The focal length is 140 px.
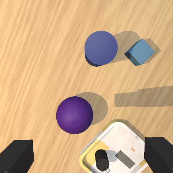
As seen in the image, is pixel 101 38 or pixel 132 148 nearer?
pixel 101 38

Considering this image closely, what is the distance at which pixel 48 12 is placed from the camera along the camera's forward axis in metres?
0.226

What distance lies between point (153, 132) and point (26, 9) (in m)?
0.300

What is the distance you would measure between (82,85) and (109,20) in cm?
11.5

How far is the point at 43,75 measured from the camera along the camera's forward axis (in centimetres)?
23.7

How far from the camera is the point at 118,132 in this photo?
245 mm

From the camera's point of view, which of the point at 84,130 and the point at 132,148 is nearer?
the point at 84,130

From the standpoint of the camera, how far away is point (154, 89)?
240 millimetres

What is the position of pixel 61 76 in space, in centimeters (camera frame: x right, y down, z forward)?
(-4.3, -1.8, 23.7)

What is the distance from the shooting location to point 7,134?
24.7cm

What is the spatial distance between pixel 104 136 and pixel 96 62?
0.141 metres

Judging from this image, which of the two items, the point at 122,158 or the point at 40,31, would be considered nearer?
the point at 40,31

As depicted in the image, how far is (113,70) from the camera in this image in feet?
0.775

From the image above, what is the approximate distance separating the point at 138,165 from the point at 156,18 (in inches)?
10.00

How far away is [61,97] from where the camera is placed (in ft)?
0.790

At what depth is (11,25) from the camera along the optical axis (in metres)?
0.227

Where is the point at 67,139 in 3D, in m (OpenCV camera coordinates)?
(-0.034, 0.095, 0.249)
